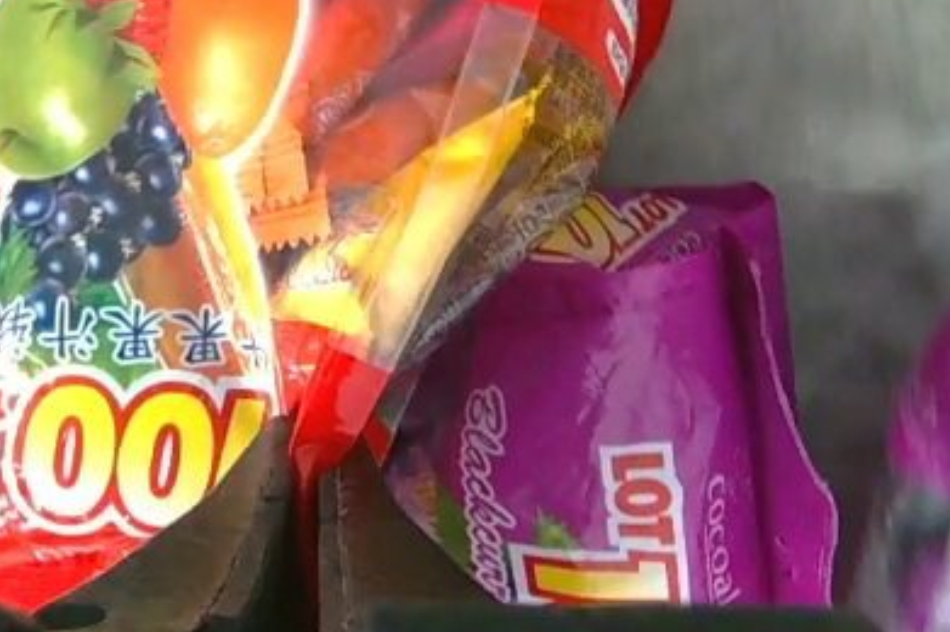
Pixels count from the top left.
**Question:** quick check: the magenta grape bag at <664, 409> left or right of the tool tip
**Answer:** right

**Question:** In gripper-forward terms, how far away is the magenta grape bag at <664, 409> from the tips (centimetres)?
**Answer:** about 1.3 cm

